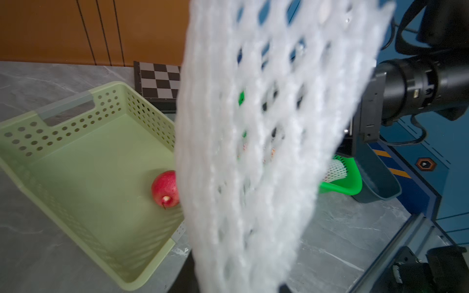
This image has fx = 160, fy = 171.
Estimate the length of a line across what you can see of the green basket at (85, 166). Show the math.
Physical size ≈ 29.2 cm
Edges: (45, 106), (179, 236)
Size in the image = √((179 - 45)² + (236 - 106)²) = 187 px
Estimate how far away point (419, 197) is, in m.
0.568
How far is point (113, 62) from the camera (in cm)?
49.9
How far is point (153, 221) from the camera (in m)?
0.296
